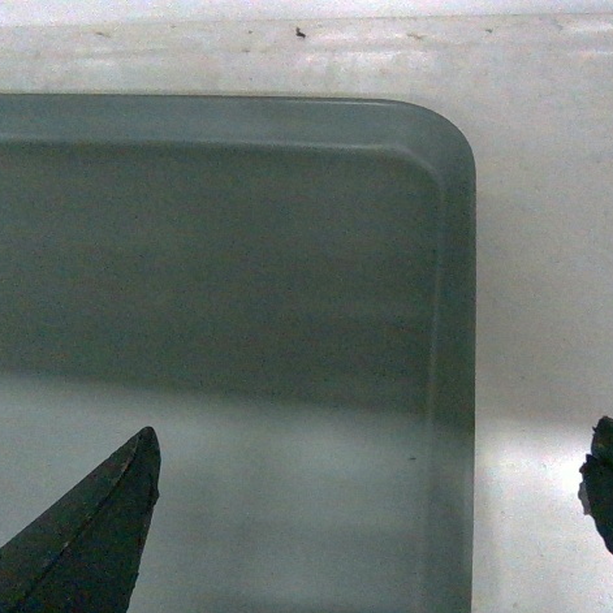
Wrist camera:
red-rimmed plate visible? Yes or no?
No.
